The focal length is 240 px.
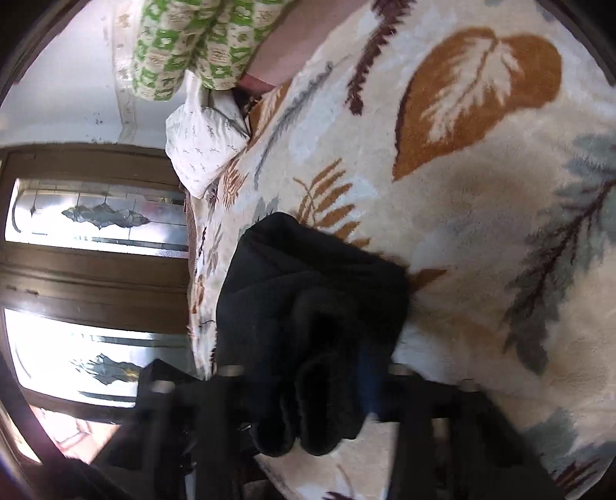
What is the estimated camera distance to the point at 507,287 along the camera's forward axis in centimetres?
8.7

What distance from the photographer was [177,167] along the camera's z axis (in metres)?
0.59

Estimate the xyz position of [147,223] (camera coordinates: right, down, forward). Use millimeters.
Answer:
(-876, -216, 1010)

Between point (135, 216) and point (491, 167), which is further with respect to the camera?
point (135, 216)

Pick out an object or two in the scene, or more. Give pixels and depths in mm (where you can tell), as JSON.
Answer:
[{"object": "pants", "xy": [308, 308]}, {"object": "white pillow", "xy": [200, 154], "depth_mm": 471}, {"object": "glass-panelled wooden door", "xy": [89, 269]}]

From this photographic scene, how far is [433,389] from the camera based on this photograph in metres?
0.07

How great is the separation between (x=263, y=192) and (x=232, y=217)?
0.473 feet

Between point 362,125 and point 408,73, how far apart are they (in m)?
0.07

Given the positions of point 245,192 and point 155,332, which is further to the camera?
point 155,332

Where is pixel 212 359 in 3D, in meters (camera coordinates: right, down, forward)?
(-0.224, 0.210, 0.459)

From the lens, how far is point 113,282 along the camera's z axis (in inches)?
34.31

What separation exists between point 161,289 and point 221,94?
101.2 cm

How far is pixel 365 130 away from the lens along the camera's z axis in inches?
6.89

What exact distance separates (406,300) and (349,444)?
0.432 feet

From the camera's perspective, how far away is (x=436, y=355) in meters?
0.12

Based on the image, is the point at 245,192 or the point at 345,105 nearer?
the point at 345,105

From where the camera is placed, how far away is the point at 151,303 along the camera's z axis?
100.4 cm

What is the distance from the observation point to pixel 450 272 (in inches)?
4.54
